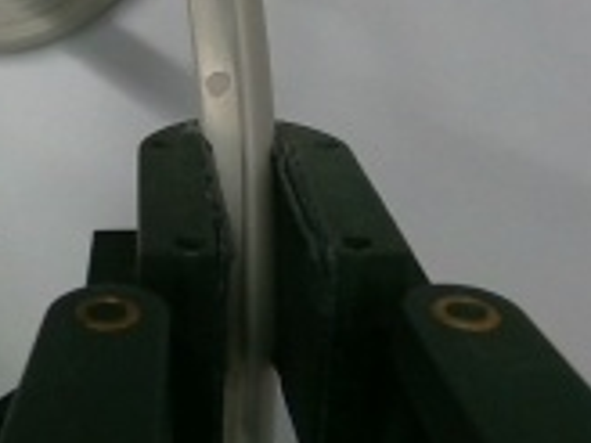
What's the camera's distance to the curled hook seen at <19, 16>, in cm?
13.2 cm
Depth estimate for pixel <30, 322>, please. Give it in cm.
12.8 cm
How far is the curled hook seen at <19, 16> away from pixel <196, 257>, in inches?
3.2 in
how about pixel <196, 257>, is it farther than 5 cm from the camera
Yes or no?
yes
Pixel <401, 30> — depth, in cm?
13.9 cm
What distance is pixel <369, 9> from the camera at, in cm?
13.9 cm
